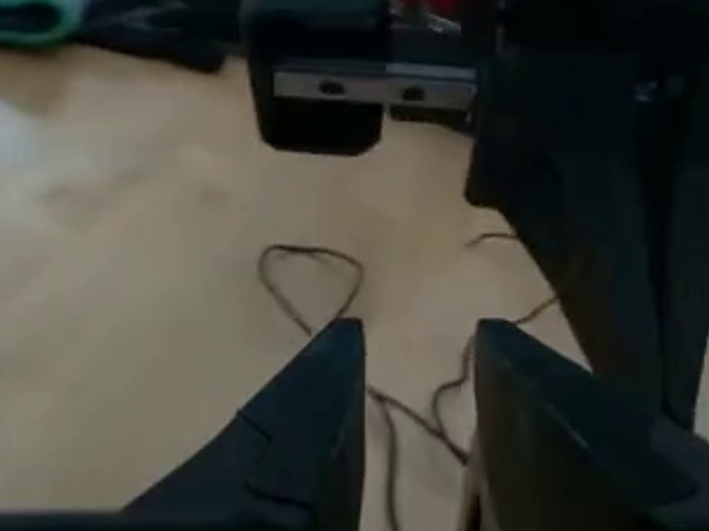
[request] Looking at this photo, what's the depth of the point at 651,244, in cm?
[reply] 15.5 cm.
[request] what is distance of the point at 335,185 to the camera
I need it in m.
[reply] 0.439 m.
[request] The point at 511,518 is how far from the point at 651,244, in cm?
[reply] 8.5 cm.
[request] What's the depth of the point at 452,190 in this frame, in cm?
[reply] 49.0 cm.
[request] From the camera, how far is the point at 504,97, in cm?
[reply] 16.1 cm.
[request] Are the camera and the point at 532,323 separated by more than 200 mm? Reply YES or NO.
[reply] YES.
